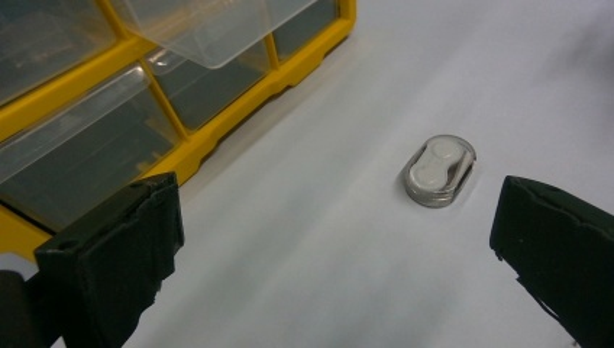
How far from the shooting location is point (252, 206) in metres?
0.258

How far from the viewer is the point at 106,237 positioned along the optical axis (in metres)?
0.060

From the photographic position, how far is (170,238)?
81 millimetres

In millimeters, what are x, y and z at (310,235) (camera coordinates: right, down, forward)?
(3, 46, 236)

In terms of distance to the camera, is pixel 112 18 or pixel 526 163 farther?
pixel 526 163

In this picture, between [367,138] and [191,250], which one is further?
[367,138]

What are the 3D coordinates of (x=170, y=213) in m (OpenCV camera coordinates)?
(-0.035, 0.010, 0.081)

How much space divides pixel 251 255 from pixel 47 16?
188 mm

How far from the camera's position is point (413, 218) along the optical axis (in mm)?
234

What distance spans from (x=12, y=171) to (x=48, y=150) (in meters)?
0.020

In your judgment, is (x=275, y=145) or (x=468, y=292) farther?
(x=275, y=145)

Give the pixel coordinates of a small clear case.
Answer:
(439, 170)

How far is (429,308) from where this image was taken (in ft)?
0.640

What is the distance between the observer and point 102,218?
0.065 m

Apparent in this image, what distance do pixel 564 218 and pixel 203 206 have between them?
0.244m

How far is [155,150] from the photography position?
25.9 centimetres

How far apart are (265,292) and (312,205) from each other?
0.246 feet

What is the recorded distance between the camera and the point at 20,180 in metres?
0.188
